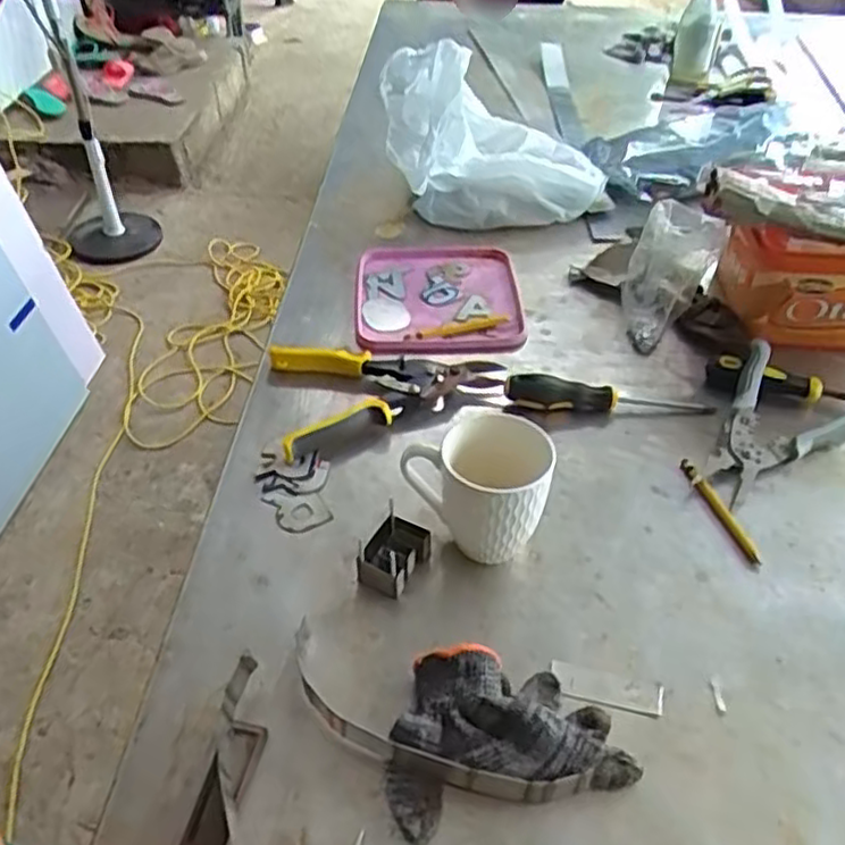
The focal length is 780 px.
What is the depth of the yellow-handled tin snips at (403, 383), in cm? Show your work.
Opposite edges: (284, 459), (504, 368)
Actual size parallel to the image plane ≈ 23.6 cm
Size in pixels = sqrt((504 - 284)^2 + (459 - 368)^2) = 238 px
Depth = focal length * actual size / size in pixels = 780 * 23.6 / 238 = 77.3 cm
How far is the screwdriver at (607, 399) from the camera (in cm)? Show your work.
Opposite edges: (503, 384), (712, 413)
Actual size parallel to the image plane ≈ 20.6 cm
Size in pixels = sqrt((712 - 503)^2 + (413 - 384)^2) = 211 px
Depth = focal length * actual size / size in pixels = 780 * 20.6 / 211 = 76.2 cm
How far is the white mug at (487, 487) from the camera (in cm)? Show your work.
Opposite edges: (417, 442), (509, 561)
Actual size parallel to the image plane ≈ 11.9 cm
Size in pixels = sqrt((509 - 417)^2 + (561 - 442)^2) = 150 px
Depth = focal length * actual size / size in pixels = 780 * 11.9 / 150 = 61.9 cm
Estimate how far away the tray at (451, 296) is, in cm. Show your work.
Opposite edges: (354, 302), (521, 302)
Actual size parallel to the image plane ≈ 19.4 cm
Size in pixels = 521 - 354 = 167 px
Depth = focal length * actual size / size in pixels = 780 * 19.4 / 167 = 90.6 cm
